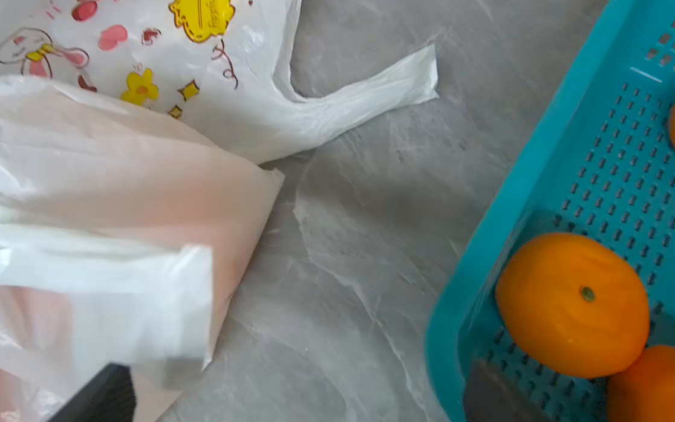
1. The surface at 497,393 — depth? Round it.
Roughly 0.09 m.
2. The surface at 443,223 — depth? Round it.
Roughly 0.32 m.
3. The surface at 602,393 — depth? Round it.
Roughly 0.28 m.
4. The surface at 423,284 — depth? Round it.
Roughly 0.30 m.
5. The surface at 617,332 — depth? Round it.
Roughly 0.24 m.
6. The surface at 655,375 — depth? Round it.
Roughly 0.24 m.
